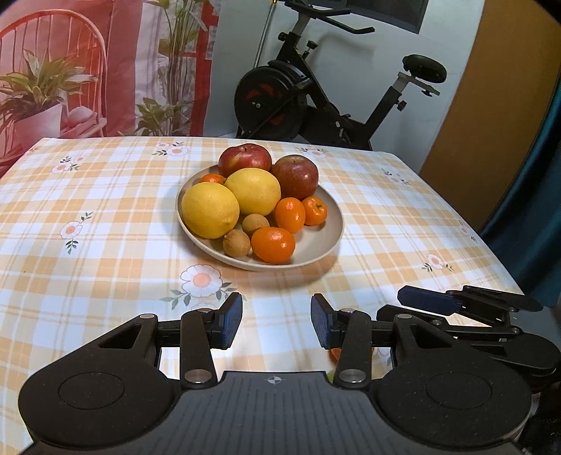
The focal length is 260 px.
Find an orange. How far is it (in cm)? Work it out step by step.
Pixel: (273, 245)
Endpoints: (251, 245), (295, 245)
Apparent size = 295 - 251 = 44 px
Actual size ≈ 4.3 cm
Distance from the camera = focal length × actual size / apparent size = 260 × 4.3 / 44 = 25.4 cm
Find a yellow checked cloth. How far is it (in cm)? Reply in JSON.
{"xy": [96, 250], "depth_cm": 23.2}
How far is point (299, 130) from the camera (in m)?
1.353
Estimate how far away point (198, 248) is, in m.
0.266
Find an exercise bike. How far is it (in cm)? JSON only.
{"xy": [271, 108], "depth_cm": 129.3}
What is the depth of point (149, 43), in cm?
55.3
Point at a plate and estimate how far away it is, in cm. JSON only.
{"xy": [316, 242], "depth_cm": 29.8}
